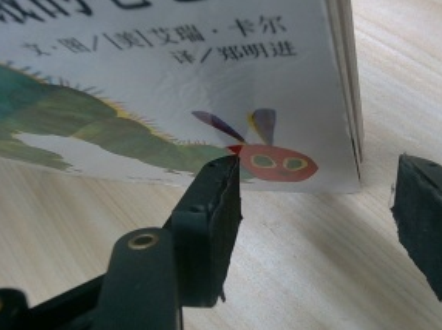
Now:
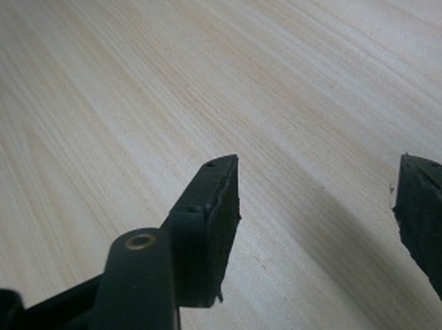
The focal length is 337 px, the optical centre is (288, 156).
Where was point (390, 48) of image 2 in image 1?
[368, 17]
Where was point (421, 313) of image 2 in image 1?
hidden
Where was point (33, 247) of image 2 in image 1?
[48, 242]
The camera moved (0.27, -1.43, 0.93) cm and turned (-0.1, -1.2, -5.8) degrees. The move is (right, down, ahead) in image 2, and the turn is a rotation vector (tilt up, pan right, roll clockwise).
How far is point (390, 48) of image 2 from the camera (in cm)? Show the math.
Same point in image 1: (368, 17)
Lens distortion: small
With the camera's turn undone = (368, 17) rotated by (0.1, 1.2, 5.8) degrees = (389, 25)
Shift in y = 25 - 48 = -23 px
Pixels from centre = 25 - 156 = -131 px
Depth = (focal length * move down - pixels from centre * move ahead) / shift = (337 * (-1.43) - (-131) * 0.93) / (-23) = (-481.91 - (-121.83)) / (-23) = -360.08 / (-23) = 15.7 cm
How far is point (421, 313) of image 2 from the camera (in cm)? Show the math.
Same point in image 1: hidden, so can't triangulate
Estimated depth: about 12.2 cm
